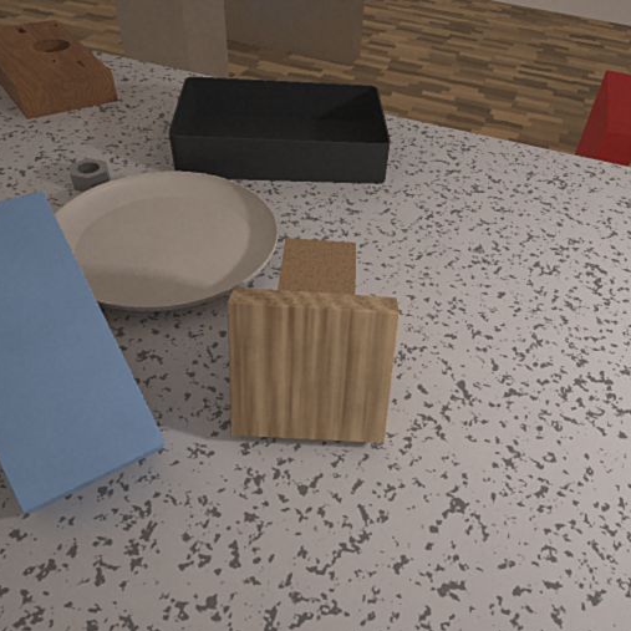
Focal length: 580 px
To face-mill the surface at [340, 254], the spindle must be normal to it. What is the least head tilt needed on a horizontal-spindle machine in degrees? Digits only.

90

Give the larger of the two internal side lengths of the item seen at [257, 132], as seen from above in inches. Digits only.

8

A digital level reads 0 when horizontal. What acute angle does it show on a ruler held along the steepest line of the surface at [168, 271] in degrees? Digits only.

0

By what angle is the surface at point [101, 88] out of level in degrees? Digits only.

90

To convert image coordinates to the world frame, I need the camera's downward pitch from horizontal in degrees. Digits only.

44

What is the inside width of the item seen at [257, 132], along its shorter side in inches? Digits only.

5

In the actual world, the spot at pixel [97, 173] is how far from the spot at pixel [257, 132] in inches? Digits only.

7

